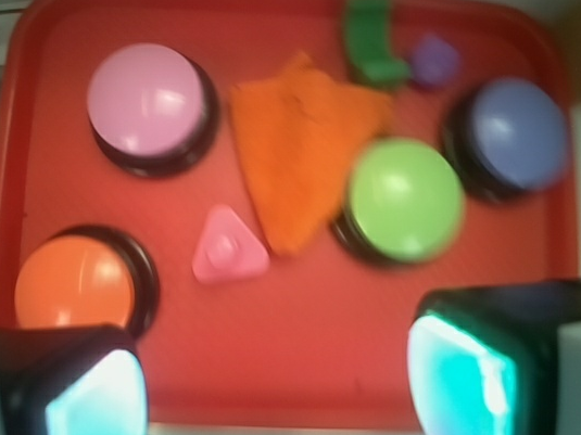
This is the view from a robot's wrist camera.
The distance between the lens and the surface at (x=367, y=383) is 0.239 meters.
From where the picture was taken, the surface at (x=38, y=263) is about 0.200 meters away.
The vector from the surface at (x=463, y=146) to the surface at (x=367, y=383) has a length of 0.170 meters.
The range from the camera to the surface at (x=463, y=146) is 0.236 meters.
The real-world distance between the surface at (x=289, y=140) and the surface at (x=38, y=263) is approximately 0.165 meters.
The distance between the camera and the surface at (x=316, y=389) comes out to 0.235 meters.
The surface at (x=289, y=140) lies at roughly 0.210 meters from the camera.
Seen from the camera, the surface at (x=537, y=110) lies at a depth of 0.229 meters.
